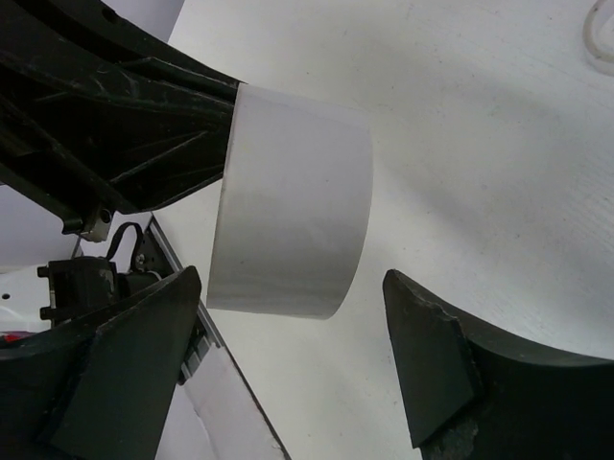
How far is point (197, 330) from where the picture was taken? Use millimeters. 476 millimeters.
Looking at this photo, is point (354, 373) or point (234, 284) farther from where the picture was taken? Point (354, 373).
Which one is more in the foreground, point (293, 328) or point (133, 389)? Point (133, 389).
